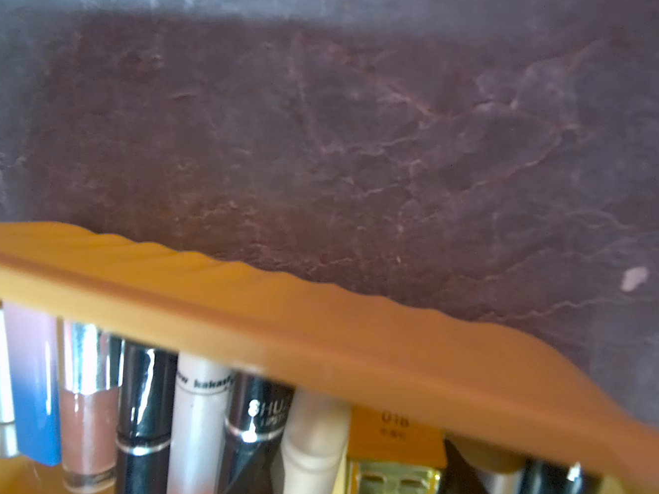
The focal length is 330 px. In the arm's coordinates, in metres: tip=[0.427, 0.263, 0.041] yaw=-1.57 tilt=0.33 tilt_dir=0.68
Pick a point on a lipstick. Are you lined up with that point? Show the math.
Lipstick: at (148, 370)
Spot straight below the gripper: (354, 462)
Offset right in the picture ≈ -0.071 m
Offset up in the picture ≈ 0.016 m
Picture right, in the arm's axes = (cos(yaw), sin(yaw)) = (cos(-1.57), sin(-1.57)) = (0.001, -1.000)
Picture up, in the arm's axes = (-sin(yaw), cos(yaw)) = (1.000, 0.001)
Move = offset right · picture right + offset up · picture up = -0.071 · (0.001, -1.000) + 0.016 · (1.000, 0.001) = (0.016, 0.071) m
Goal = tip + move = (0.427, 0.263) + (0.016, 0.071) = (0.443, 0.334) m
Distance to move = √(0.016² + 0.071²) = 0.073 m
Lined up (within 0.02 m)? 0.073 ≥ 0.02, so no
